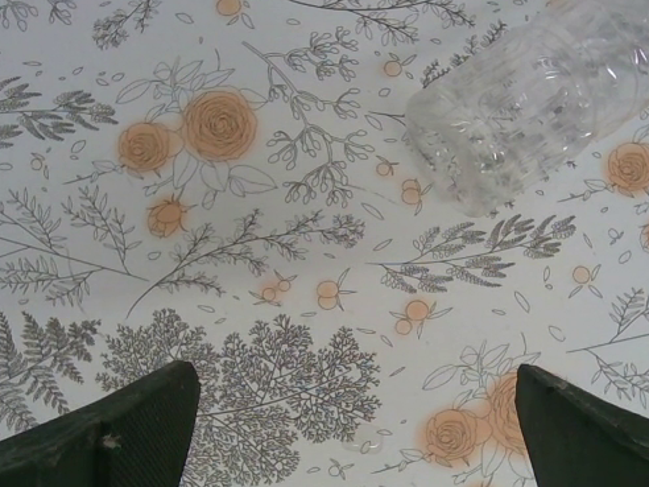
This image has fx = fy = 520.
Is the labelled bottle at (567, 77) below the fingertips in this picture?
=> No.
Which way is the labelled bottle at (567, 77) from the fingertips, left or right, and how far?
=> 11.4 cm to the right.
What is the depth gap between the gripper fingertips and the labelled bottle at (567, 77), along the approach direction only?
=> About 19.5 cm.
